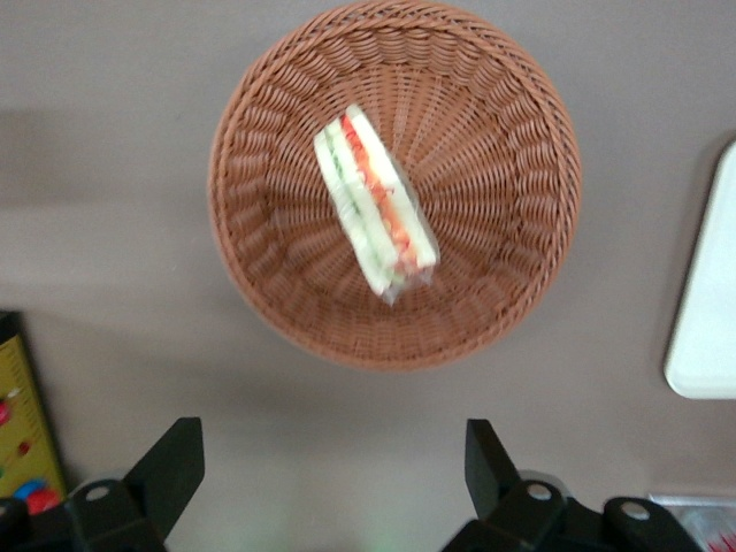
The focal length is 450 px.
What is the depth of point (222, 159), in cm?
33.9
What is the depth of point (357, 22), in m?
0.302
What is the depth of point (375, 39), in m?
0.321
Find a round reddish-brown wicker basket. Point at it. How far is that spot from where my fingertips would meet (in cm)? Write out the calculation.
Where the fingertips would meet: at (338, 424), depth ≈ 16.3 cm
Round reddish-brown wicker basket: at (464, 108), depth ≈ 36.0 cm
Forward = object depth − fingertip depth = 36.0 − 16.3 = 19.7 cm
Right of the fingertips ≈ 8.7 cm
Down from the fingertips ≈ -19.3 cm
Total distance = √(forward² + right² + down²) = √(19.7² + 8.7² + (-19.3)²) = 28.9 cm
